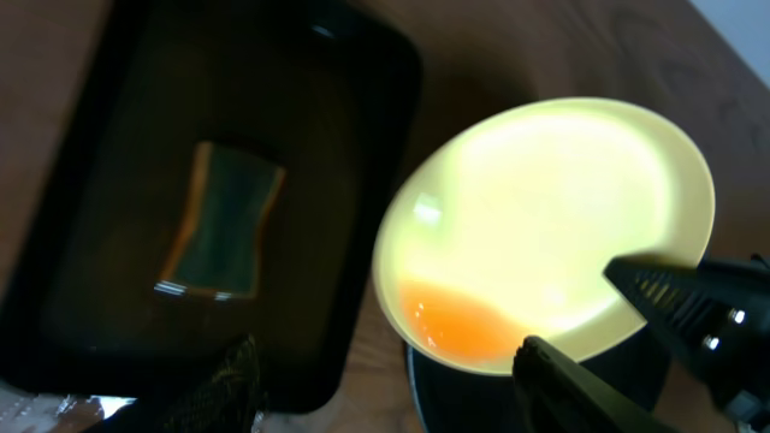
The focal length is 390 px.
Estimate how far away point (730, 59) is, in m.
0.54
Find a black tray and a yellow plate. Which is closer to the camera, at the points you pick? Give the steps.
Black tray: pixel (282, 78), depth ≈ 27.9 cm
Yellow plate: pixel (568, 185), depth ≈ 22.0 cm
Compare the depths: 22.0 < 27.9
Answer: yellow plate
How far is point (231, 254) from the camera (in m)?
0.24
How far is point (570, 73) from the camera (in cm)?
40.5
